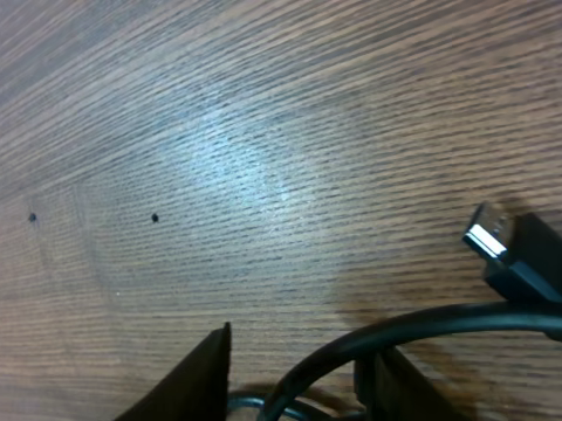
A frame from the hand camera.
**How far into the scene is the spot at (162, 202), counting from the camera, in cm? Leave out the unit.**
15.2

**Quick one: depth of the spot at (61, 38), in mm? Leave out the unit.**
168

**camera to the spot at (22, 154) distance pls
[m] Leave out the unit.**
0.192

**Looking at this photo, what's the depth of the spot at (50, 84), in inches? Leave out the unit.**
6.9

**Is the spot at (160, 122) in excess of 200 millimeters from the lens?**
No.

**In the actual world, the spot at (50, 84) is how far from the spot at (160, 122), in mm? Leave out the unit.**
69

